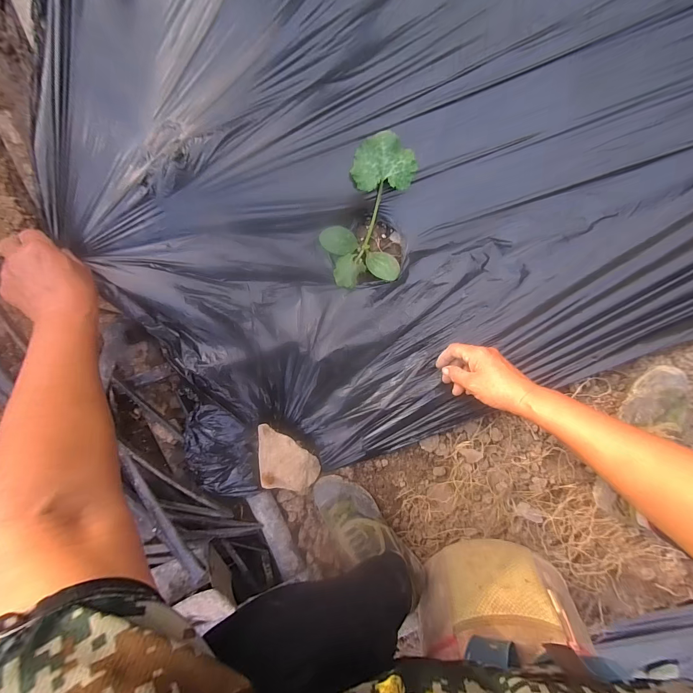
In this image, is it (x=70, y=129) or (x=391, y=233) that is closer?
(x=70, y=129)

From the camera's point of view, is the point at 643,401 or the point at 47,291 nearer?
the point at 47,291

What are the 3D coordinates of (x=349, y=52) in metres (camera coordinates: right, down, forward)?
(0.004, -0.397, 0.437)

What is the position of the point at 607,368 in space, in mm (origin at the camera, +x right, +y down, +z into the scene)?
(411, 34, 509)

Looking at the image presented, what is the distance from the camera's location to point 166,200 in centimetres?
41.6

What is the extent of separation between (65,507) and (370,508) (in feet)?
1.372

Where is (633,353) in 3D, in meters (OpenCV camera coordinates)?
(0.447, 0.011, 0.504)

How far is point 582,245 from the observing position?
522mm

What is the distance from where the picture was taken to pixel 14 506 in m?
0.212

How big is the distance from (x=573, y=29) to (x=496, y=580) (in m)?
0.791

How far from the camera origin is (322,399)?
52.9cm

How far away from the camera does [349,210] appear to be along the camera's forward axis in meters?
0.491

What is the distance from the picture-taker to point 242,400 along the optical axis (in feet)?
1.617

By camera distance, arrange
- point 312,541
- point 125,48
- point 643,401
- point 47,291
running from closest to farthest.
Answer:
1. point 47,291
2. point 125,48
3. point 643,401
4. point 312,541

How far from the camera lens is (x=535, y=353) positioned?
1.697ft

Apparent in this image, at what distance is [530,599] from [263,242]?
2.071 feet

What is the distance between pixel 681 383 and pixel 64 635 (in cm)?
70.5

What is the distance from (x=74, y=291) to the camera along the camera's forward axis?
13.59 inches

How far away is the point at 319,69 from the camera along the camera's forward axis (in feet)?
1.432

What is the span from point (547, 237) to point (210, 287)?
52.8 cm

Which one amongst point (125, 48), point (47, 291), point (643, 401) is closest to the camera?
point (47, 291)

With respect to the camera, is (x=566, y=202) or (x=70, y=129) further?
(x=566, y=202)

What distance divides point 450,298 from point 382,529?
38.9 centimetres
